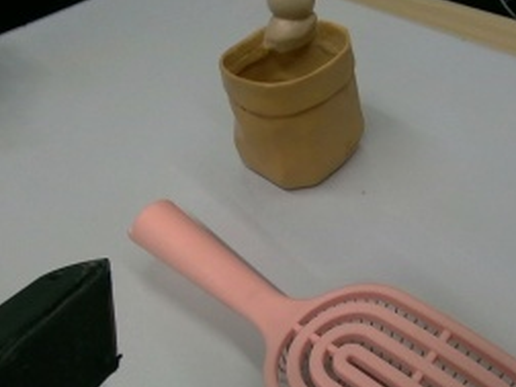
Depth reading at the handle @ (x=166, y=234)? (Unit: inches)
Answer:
9.1
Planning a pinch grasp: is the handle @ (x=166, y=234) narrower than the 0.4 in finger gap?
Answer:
no
